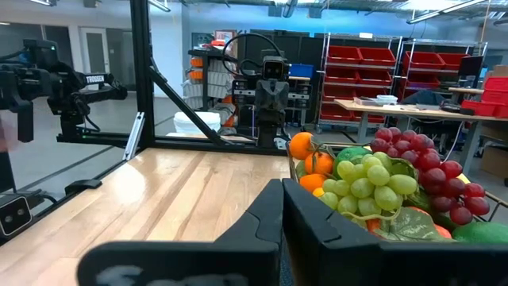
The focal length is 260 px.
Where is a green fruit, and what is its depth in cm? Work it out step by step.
Pixel: (402, 183)
Endpoints: (390, 180), (416, 189)
Size in the image = sqrt((416 - 390)^2 + (189 - 180)^2) = 28 px
Physical size: about 2.3 cm
Depth = focal length * physical size / size in the image = 260 * 2.3 / 28 = 21.4 cm
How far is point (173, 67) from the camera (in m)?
5.58
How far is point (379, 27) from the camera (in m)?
5.04
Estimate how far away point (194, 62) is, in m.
2.69
